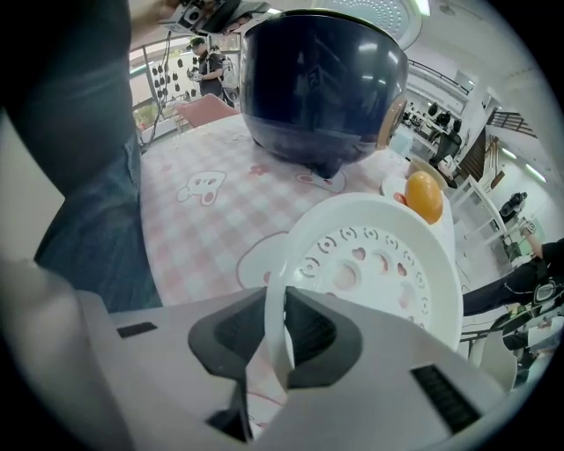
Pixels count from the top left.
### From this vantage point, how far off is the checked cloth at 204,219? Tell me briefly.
6.5 inches.

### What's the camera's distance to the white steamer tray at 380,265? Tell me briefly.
Approximately 5.5 inches.

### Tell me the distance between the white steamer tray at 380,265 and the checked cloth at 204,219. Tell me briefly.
Best guess: 9.3 inches.

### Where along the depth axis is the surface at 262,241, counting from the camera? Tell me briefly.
Close to 5.9 inches.

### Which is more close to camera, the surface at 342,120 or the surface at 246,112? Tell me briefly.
The surface at 342,120, I think.

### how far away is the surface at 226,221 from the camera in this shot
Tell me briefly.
6.5 inches, roughly.

